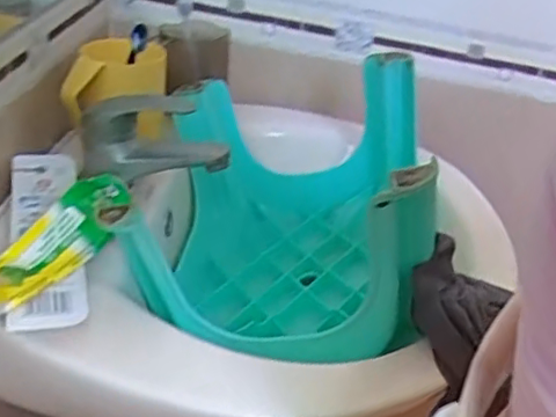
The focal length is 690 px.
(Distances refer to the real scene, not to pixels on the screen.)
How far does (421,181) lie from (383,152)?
0.306 metres

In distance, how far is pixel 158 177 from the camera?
668 mm

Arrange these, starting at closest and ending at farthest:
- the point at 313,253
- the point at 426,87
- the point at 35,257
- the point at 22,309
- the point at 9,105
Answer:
the point at 22,309 → the point at 35,257 → the point at 9,105 → the point at 313,253 → the point at 426,87

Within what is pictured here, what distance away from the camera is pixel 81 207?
576mm

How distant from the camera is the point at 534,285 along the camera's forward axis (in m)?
0.263

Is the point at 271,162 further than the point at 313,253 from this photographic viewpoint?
Yes

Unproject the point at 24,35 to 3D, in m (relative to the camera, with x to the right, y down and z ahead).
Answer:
(-0.224, -0.153, 0.613)

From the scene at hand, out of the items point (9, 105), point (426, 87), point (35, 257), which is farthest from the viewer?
point (426, 87)

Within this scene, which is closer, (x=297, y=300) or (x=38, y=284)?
(x=38, y=284)

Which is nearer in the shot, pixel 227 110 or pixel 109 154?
pixel 109 154

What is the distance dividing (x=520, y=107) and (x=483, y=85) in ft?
0.170

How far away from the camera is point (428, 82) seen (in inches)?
32.45

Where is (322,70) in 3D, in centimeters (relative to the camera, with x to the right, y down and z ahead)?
(5.7, -17.8, 89.1)

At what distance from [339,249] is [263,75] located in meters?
0.256

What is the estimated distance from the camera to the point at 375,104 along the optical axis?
762 mm

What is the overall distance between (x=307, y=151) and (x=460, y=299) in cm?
35.6

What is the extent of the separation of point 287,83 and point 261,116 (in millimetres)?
57

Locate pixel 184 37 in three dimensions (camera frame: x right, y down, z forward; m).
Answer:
(-0.106, -0.193, 0.783)

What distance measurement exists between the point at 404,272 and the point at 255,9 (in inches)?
18.09

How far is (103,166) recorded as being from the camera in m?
0.647

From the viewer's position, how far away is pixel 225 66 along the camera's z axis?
32.65 inches

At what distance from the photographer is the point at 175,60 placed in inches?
29.51

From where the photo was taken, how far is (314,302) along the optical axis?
2.184 ft
